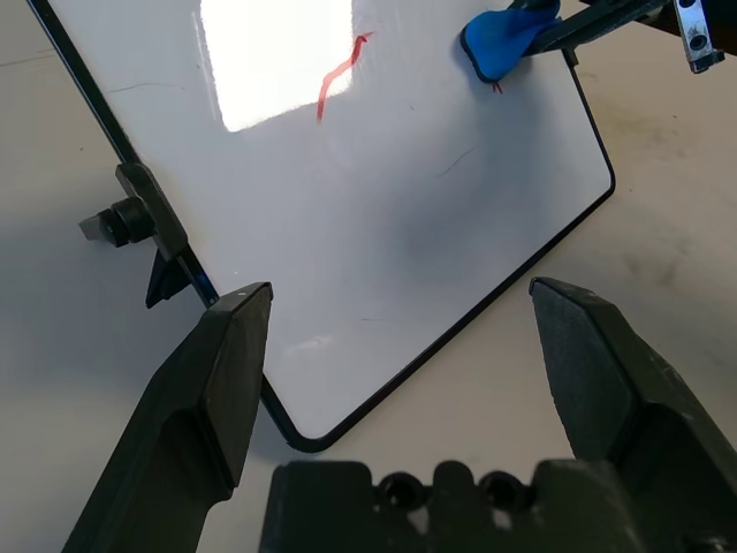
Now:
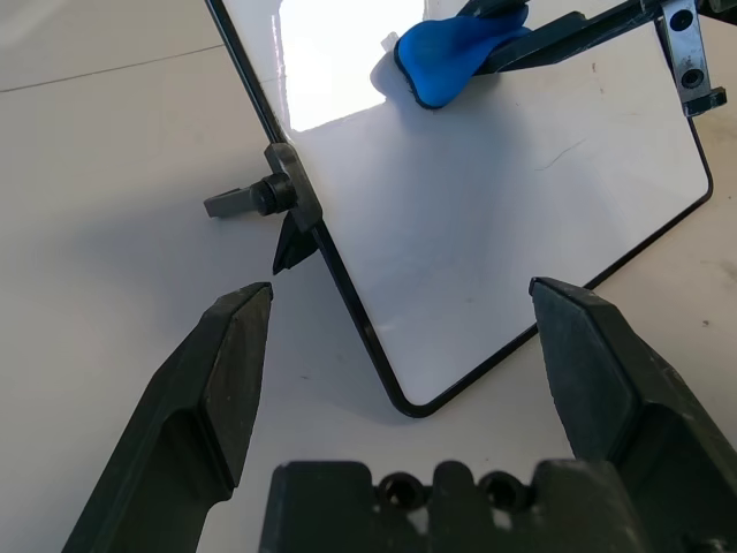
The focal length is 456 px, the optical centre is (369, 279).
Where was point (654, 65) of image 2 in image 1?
[551, 65]
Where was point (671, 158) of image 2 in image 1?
[574, 156]
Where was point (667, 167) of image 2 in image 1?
[570, 165]
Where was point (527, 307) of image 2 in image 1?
[433, 318]
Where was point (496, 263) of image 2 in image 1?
[396, 276]
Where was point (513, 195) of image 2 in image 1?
[410, 203]
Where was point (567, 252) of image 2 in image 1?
[472, 258]
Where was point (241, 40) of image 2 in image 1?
[72, 47]
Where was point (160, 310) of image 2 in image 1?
[44, 344]
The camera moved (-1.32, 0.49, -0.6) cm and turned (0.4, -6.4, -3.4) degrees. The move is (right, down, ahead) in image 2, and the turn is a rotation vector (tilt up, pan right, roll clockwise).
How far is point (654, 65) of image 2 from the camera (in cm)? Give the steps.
Match in image 1: (551, 65)
Lens distortion: small
Without the rotation = (551, 65) rotated by (-0.4, 6.4, 3.4) degrees = (626, 71)
Parallax in x = 626 − 654 = -28 px
Pixels from centre = 626 − 369 = 257 px
Depth = (focal length × move right − pixels from centre × move ahead) ÷ parallax = (456 × (-1.32) − 257 × (-0.6)) ÷ (-28) = (-601.92 − (-154.2)) ÷ (-28) = -447.72 ÷ (-28) = 16.0 cm
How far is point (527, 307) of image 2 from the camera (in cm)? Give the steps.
Match in image 1: (433, 318)
Lens distortion: small
Without the rotation = (433, 318) rotated by (-0.4, 6.4, 3.4) degrees = (483, 327)
Parallax in x = 483 − 527 = -44 px
Pixels from centre = 483 − 369 = 114 px
Depth = (focal length × move right − pixels from centre × move ahead) ÷ parallax = (456 × (-1.32) − 114 × (-0.6)) ÷ (-44) = (-601.92 − (-68.4)) ÷ (-44) = -533.52 ÷ (-44) = 12.1 cm
